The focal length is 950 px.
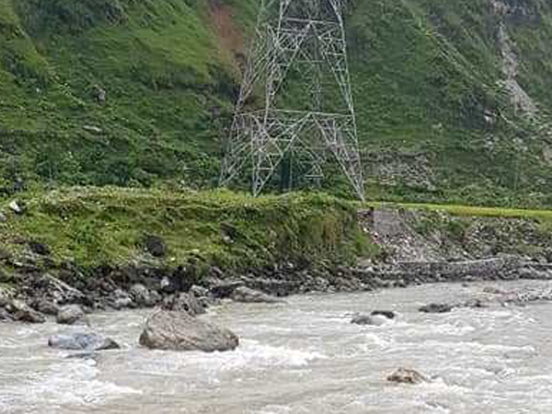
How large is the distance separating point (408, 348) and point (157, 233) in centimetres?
2110

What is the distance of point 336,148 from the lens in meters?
76.4

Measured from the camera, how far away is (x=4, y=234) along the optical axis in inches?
1706

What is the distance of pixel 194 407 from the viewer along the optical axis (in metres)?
21.9

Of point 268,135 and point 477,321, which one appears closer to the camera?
point 477,321

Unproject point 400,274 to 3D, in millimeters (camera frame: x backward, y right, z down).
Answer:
(-59470, 7786, 4218)

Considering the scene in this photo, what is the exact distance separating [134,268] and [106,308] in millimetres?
5633

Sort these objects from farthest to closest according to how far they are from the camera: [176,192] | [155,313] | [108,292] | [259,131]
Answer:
[259,131]
[176,192]
[108,292]
[155,313]

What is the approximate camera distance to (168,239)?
4953 cm

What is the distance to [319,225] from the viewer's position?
58375mm

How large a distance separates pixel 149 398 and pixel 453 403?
735 centimetres

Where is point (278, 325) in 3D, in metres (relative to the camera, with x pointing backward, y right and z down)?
(-36.63, 0.10, 4.57)

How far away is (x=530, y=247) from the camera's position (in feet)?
246

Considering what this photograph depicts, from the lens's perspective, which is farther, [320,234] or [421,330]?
[320,234]

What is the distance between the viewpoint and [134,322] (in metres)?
35.8

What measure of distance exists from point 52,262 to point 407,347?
58.7 ft

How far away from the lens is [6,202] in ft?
158

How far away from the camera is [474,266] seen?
2594 inches

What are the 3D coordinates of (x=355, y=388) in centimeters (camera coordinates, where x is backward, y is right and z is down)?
(-2458, 207, 472)

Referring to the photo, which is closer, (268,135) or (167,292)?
(167,292)

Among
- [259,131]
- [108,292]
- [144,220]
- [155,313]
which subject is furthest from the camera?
[259,131]

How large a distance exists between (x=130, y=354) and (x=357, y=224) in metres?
37.0

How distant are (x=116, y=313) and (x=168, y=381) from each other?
14.2 m
